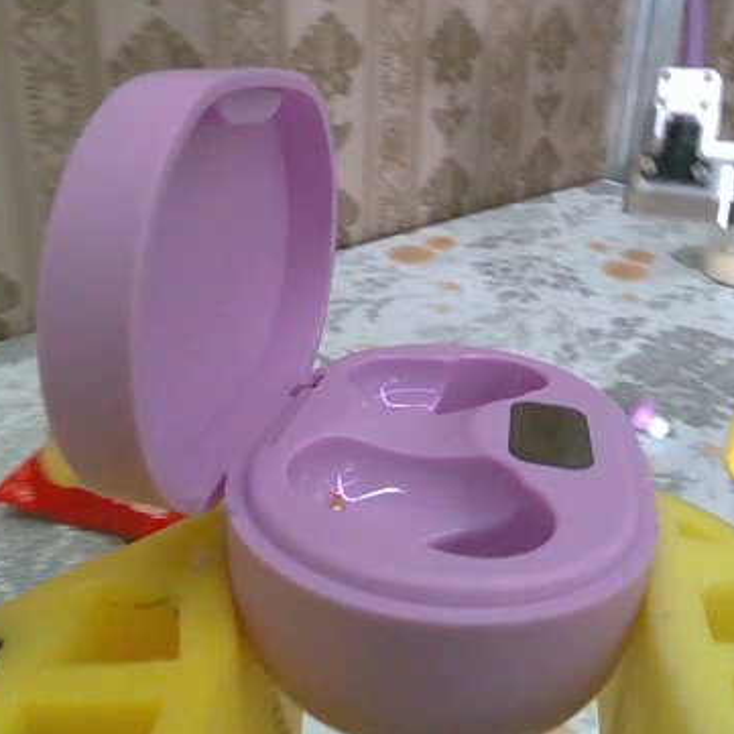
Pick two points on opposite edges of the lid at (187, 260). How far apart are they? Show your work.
Real size ≈ 3.6 cm
Endpoints: (153, 503), (214, 72)
Size in the image = √((214 - 153)² + (503 - 72)²) = 435 px
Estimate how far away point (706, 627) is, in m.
0.061
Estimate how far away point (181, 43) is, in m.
0.543
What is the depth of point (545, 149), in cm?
86.0
